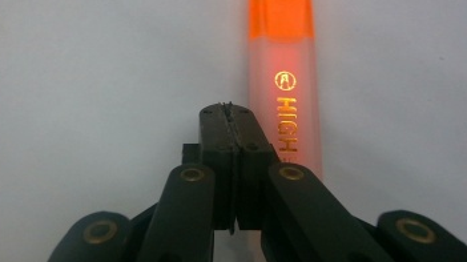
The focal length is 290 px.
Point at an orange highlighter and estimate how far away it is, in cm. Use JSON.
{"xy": [284, 91], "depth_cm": 12.1}
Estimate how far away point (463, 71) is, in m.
0.137
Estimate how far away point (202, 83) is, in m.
0.138
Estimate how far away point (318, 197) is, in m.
0.062
